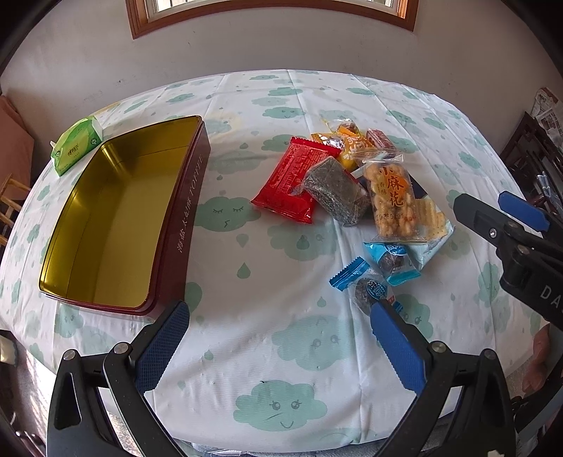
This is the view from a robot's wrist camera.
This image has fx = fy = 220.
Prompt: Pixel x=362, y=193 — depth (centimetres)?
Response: 18.9 centimetres

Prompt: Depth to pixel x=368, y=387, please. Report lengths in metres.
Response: 0.131 metres

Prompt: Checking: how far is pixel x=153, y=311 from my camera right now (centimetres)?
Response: 12.3 centimetres

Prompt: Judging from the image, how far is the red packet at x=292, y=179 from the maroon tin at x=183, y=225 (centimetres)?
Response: 11.5 centimetres

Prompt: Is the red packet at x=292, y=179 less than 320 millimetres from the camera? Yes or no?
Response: Yes

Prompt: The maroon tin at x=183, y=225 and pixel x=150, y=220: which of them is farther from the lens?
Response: Pixel x=150, y=220

